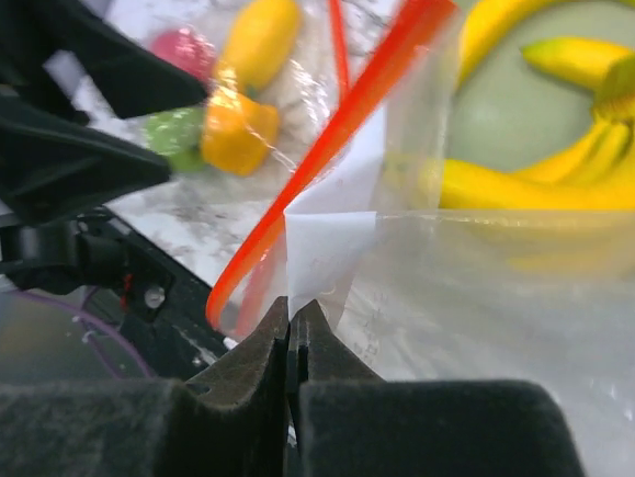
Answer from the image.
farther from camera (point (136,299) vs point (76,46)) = point (136,299)
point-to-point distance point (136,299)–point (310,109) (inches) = 12.6
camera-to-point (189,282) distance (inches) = 20.0
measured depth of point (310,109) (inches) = 18.0
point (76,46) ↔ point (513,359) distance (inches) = 14.7
